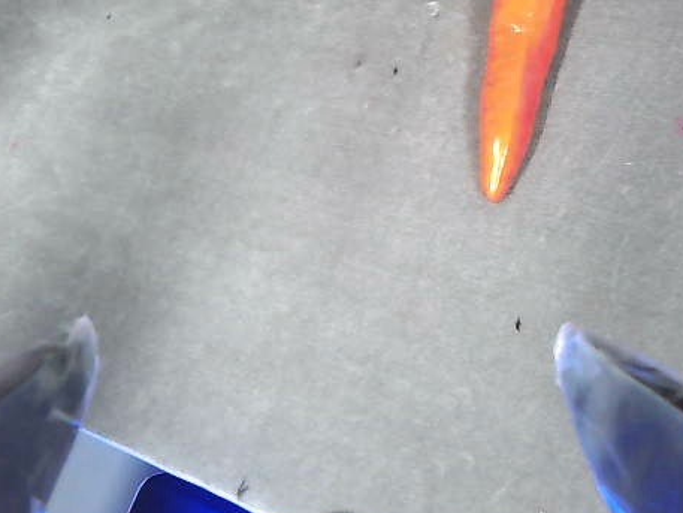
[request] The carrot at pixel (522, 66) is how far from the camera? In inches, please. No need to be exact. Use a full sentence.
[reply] The estimated depth of the carrot at pixel (522, 66) from the camera is 14 inches.
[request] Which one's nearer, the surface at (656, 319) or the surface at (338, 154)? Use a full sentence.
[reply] Weighing the surface at (656, 319) against the surface at (338, 154) for camera distance, the nearer is the surface at (656, 319).
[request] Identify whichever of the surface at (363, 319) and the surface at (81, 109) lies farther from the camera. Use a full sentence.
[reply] Comparing how far the surface at (363, 319) and the surface at (81, 109) are from the camera, the farther is the surface at (81, 109).
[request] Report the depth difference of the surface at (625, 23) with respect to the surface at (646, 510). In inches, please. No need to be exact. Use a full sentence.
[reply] Seen from the camera, the surface at (625, 23) lies further off than the surface at (646, 510) by about 10 inches.
